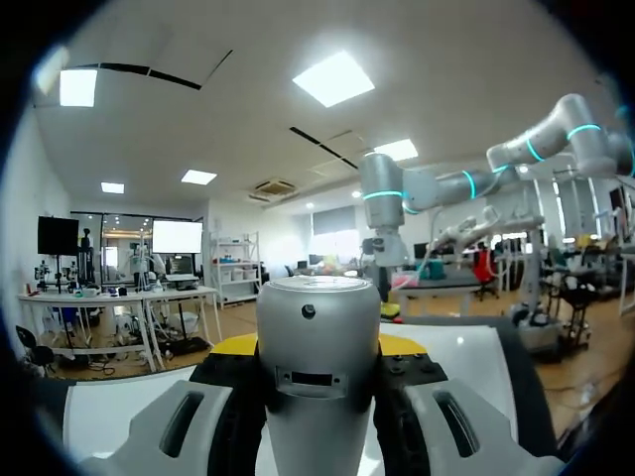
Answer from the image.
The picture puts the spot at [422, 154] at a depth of 3.05m.
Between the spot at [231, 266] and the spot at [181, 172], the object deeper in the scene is the spot at [231, 266].
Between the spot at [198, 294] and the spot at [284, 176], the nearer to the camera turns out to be the spot at [198, 294].
